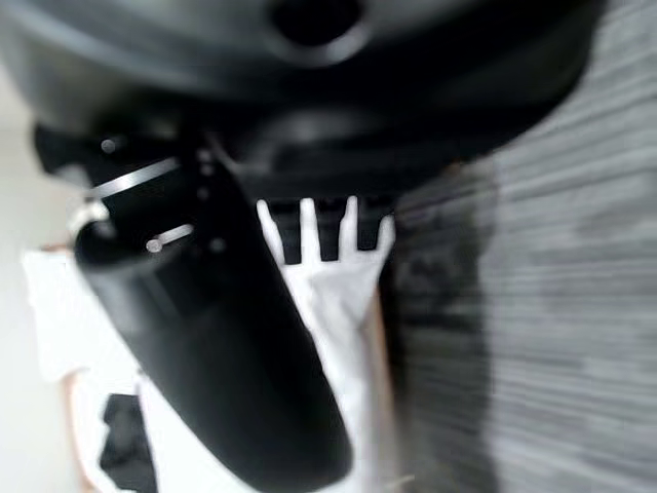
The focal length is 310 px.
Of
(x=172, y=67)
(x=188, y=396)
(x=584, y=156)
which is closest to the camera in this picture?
(x=172, y=67)

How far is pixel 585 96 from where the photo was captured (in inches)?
21.95

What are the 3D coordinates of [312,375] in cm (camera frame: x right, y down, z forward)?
(-0.4, 2.9, 7.6)

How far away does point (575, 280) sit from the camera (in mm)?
620

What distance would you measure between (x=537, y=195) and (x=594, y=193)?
0.096 metres

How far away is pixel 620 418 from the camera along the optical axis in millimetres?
591

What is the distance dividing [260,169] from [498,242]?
0.791 meters

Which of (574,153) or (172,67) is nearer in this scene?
(172,67)

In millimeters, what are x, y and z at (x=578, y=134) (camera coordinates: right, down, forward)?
(469, -229, 576)

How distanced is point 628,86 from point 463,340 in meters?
0.625

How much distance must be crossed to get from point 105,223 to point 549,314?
2.664 feet

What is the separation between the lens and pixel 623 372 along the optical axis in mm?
579

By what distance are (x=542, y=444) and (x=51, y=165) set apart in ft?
3.196

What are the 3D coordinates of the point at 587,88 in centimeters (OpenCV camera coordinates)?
(46.9, -30.3, 55.3)

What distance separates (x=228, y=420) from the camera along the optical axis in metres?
0.067

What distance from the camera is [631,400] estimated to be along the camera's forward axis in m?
0.574

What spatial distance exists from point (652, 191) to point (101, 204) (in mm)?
744

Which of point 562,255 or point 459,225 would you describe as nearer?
point 562,255

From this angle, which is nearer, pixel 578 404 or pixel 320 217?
pixel 320 217

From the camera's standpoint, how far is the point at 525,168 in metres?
0.659

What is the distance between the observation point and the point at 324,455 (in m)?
0.080

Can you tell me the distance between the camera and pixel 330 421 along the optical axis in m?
0.081

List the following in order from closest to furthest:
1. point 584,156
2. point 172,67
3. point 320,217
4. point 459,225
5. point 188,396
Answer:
point 172,67
point 188,396
point 320,217
point 584,156
point 459,225
